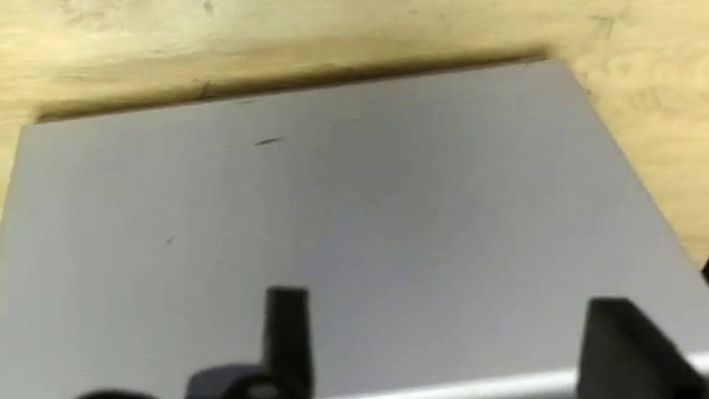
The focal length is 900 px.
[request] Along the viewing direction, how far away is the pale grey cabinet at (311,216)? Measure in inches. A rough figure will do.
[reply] Estimated at 17 in.
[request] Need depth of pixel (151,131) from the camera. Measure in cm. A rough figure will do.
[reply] Looks like 50 cm.
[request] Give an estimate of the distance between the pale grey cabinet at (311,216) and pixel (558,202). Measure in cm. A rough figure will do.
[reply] Approximately 12 cm.
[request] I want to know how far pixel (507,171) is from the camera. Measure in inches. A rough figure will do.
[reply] It's roughly 18 in from the lens.
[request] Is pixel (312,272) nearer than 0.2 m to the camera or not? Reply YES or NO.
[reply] NO
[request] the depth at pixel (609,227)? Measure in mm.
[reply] I'd estimate 420 mm.
